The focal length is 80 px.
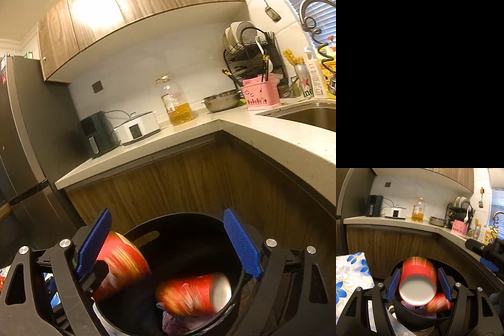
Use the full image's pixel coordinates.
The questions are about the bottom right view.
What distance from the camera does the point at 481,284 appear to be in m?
0.250

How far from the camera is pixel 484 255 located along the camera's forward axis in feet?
0.234

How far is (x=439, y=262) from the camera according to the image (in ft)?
0.952

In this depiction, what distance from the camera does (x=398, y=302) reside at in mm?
114

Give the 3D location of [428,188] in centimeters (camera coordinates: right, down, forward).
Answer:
(13.0, -100.6, 94.4)

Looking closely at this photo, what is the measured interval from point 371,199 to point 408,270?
3.514 ft

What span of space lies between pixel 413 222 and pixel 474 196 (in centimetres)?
107.5

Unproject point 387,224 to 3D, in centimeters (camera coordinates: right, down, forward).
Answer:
(-27.3, -23.0, 59.5)

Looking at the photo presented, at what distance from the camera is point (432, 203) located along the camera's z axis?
1.079 meters

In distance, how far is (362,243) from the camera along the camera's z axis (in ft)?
2.040

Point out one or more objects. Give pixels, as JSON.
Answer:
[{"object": "bin", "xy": [420, 321]}, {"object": "blue-flowered cloth", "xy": [341, 278]}]

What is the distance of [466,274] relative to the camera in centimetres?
36.2

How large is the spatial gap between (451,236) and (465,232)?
0.297m

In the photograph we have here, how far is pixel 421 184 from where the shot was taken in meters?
0.897

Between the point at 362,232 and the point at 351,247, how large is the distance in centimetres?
23.2

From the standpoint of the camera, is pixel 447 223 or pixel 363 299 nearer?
pixel 363 299

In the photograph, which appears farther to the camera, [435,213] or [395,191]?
[435,213]

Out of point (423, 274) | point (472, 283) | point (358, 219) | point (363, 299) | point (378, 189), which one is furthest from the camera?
point (378, 189)
